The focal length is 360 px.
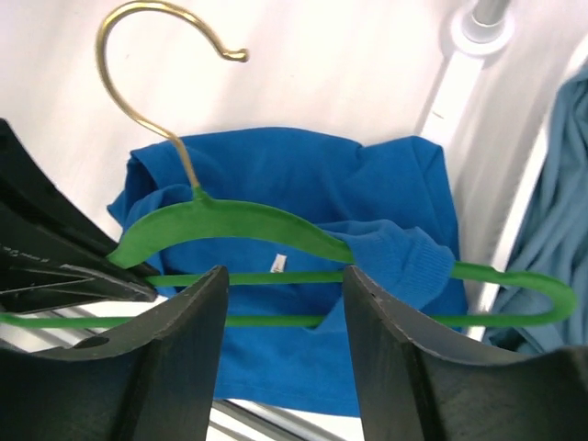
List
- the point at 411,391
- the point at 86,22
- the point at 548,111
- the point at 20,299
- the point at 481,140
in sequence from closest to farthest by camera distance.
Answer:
the point at 411,391, the point at 20,299, the point at 548,111, the point at 481,140, the point at 86,22

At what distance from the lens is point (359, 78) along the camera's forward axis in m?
0.361

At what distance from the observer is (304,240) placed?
0.183m

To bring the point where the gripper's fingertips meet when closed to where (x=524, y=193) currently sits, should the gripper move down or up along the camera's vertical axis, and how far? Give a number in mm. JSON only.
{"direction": "up", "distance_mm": 41}

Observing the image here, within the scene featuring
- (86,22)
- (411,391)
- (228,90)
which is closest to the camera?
(411,391)

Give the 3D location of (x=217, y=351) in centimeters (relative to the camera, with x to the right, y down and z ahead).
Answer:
(-2.7, 4.5, 12.6)

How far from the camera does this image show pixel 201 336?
0.338 ft

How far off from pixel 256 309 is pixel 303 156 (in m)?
0.150

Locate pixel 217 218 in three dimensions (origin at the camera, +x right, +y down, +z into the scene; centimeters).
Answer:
(-3.7, -0.3, 17.3)

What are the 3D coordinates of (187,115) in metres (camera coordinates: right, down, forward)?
(-0.114, -0.116, 0.384)

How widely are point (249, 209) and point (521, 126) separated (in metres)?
0.301

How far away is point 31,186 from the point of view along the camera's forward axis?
174mm

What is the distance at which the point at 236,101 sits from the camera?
1.239 ft

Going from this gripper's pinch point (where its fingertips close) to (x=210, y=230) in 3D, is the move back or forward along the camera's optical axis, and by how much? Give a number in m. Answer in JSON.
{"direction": "forward", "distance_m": 0.028}

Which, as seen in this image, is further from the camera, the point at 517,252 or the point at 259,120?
the point at 259,120

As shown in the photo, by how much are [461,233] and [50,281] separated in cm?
32.6

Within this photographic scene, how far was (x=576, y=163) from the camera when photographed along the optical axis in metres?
0.248

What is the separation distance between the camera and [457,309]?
11.59 inches

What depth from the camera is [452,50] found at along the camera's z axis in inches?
13.20

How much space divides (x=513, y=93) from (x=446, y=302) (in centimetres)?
21.2

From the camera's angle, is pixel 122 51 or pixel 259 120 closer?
pixel 259 120

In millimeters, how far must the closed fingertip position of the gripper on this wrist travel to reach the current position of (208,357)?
49

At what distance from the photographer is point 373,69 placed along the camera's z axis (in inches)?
14.17

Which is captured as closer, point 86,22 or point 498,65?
point 498,65

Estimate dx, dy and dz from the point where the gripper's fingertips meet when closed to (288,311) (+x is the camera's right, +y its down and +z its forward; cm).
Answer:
(-0.1, 6.0, 17.7)

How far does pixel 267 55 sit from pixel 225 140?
10.2cm

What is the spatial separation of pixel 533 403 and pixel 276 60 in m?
0.388
